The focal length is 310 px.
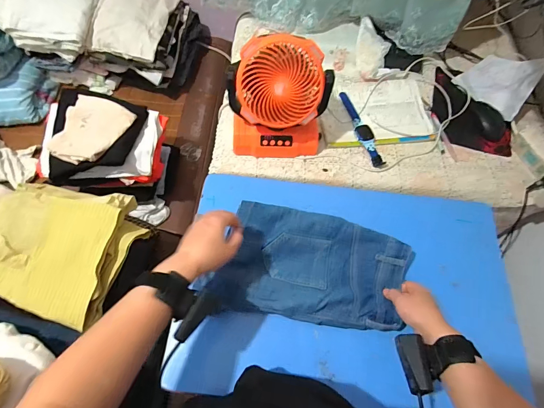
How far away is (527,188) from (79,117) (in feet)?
3.670

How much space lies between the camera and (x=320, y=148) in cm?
72.7

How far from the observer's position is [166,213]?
97.3cm

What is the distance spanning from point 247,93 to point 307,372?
1.616 feet

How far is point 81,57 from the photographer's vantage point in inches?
41.12

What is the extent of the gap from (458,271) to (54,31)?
1.278 meters

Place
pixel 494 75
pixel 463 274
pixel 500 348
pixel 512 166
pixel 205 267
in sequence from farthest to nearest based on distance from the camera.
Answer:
1. pixel 494 75
2. pixel 512 166
3. pixel 463 274
4. pixel 500 348
5. pixel 205 267

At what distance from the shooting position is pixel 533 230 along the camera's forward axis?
84.0 cm

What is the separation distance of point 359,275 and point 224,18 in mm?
1194

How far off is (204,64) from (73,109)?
0.601 metres

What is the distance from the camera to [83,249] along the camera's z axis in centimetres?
53.1

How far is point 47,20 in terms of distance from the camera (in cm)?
96.2

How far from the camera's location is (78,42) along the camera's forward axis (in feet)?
3.191

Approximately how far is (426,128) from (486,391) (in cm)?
58.1

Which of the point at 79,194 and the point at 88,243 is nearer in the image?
the point at 88,243

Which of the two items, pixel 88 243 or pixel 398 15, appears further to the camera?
pixel 398 15

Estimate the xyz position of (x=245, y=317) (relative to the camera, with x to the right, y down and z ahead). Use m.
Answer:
(-0.047, 0.200, 0.544)

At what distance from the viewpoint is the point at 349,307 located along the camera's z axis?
1.669ft

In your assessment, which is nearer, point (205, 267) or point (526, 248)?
point (205, 267)

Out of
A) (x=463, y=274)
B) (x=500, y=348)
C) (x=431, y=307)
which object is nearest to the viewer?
(x=431, y=307)

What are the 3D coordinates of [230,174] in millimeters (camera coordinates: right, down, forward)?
(-91, -65, 688)

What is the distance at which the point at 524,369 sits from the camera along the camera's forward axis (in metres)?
0.508

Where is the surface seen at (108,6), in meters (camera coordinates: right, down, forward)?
(-0.545, -0.657, 1.031)
